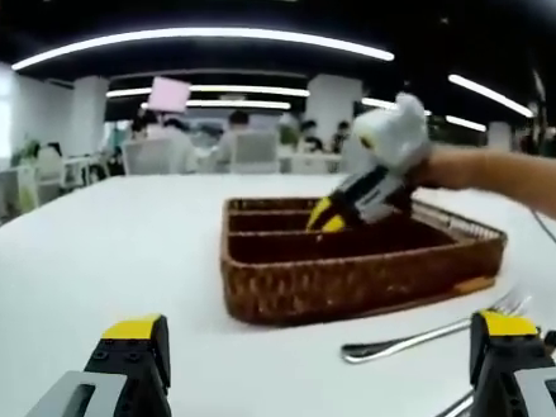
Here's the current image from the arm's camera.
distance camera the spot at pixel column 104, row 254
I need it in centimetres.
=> about 31.3 centimetres
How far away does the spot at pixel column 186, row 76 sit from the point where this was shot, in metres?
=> about 4.001 metres
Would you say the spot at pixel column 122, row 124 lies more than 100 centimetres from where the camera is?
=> yes
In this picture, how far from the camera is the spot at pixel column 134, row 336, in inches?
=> about 3.4 inches
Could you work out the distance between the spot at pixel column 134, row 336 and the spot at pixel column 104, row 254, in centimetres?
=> about 29.3 centimetres
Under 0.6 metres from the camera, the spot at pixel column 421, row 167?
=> yes
